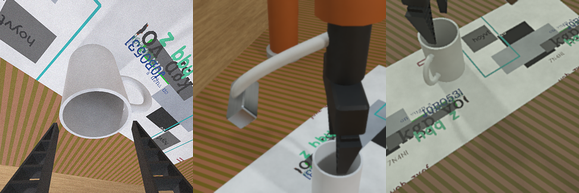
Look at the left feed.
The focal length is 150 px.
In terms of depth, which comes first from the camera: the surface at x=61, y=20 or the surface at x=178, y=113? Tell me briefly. Going with the surface at x=61, y=20.
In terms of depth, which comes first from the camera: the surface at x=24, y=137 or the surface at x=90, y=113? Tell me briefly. Going with the surface at x=90, y=113.
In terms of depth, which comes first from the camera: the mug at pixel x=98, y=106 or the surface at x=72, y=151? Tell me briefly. Going with the mug at pixel x=98, y=106.
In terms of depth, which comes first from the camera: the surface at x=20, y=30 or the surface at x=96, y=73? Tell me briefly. Going with the surface at x=96, y=73.
